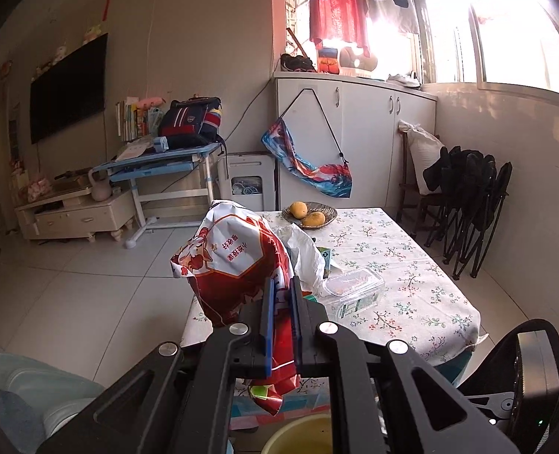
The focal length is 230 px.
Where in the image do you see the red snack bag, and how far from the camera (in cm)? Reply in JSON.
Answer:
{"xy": [235, 271], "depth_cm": 12.7}

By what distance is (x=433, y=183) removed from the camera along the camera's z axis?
109.7cm

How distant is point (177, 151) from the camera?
1.014 meters

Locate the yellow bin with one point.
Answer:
[279, 447]

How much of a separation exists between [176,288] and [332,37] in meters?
1.706

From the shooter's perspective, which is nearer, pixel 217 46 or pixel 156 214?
pixel 217 46

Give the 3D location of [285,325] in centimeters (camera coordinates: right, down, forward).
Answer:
(0.3, 5.0, 10.9)

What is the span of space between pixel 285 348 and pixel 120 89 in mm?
1984

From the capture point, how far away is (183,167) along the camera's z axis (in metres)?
1.111

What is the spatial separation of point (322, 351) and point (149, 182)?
179.6 cm

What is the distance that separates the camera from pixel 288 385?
10.0 cm

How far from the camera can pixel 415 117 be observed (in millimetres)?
1283

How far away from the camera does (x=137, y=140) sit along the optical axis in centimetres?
121.3

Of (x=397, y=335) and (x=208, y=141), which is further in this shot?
(x=208, y=141)

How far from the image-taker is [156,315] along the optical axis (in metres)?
0.833

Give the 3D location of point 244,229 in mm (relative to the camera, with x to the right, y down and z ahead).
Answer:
(-20, 2, 128)

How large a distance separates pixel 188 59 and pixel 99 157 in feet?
3.536

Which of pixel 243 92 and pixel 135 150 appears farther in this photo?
pixel 243 92

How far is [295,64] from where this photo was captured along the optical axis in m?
1.318
